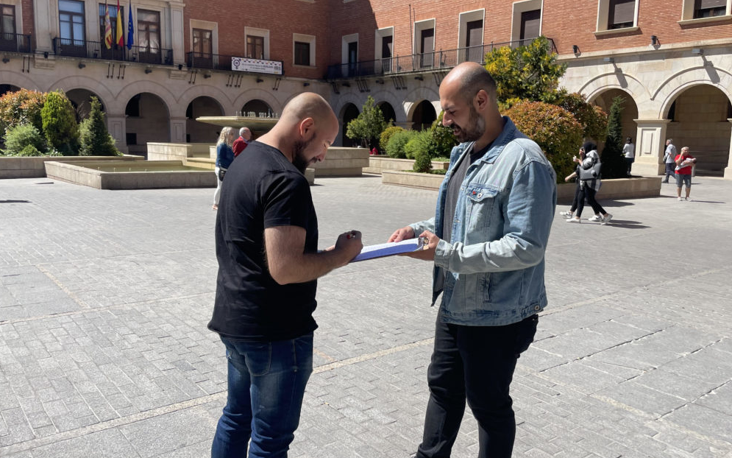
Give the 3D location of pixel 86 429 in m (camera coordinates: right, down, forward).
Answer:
(-1.44, 1.03, 3.18)

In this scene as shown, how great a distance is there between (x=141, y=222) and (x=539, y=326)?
7054 millimetres

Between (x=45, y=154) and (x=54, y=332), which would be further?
(x=45, y=154)

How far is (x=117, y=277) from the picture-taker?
632 centimetres

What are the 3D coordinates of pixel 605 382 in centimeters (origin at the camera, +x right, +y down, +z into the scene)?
(155, 99, 401)

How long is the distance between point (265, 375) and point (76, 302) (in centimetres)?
393

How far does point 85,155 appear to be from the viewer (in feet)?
69.7

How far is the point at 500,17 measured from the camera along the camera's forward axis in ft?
94.5

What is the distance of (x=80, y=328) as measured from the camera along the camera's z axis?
4.72 metres

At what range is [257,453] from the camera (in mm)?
2173

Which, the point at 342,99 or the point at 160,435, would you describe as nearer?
the point at 160,435

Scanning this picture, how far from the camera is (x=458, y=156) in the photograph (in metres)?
2.79

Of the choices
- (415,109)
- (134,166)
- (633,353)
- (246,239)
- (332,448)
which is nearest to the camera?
(246,239)

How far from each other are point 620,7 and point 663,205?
13470mm

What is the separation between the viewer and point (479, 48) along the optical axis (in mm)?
29851

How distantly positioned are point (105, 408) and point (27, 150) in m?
18.9

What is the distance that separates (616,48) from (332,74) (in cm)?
1784

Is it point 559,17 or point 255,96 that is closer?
point 559,17

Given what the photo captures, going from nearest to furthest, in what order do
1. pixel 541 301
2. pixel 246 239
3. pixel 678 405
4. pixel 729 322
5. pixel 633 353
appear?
pixel 246 239 → pixel 541 301 → pixel 678 405 → pixel 633 353 → pixel 729 322

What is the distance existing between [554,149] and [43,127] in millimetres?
16873

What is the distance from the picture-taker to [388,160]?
23.5 meters

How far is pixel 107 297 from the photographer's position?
220 inches

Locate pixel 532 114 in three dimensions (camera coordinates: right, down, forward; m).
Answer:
(3.98, -2.74, 14.72)
